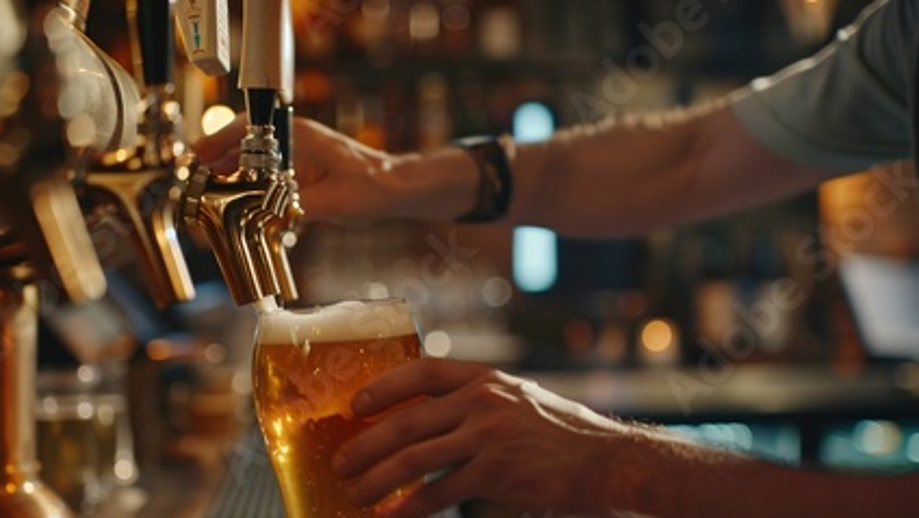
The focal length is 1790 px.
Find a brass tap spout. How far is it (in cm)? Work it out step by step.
Position in the image: (141, 202)
Edges: (148, 94), (161, 306)
Size in pixels = sqrt((161 - 148)^2 + (306 - 94)^2) = 212 px
True size ≈ 11.2 cm
Depth = focal length * true size / size in pixels = 1790 * 11.2 / 212 = 94.6 cm
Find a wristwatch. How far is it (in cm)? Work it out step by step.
Position in the image: (488, 176)
Edges: (486, 222), (488, 137)
Size in pixels = sqrt((488 - 486)^2 + (222 - 137)^2) = 85 px
True size ≈ 6.0 cm
Depth = focal length * true size / size in pixels = 1790 * 6.0 / 85 = 126.4 cm
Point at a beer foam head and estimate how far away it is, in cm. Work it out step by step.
Position in the image: (337, 321)
Edges: (261, 328), (410, 317)
Size in pixels = sqrt((410 - 261)^2 + (328 - 317)^2) = 149 px
True size ≈ 7.8 cm
Depth = focal length * true size / size in pixels = 1790 * 7.8 / 149 = 93.7 cm
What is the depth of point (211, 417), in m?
1.739
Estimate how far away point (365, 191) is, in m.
1.142
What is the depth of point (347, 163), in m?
1.129
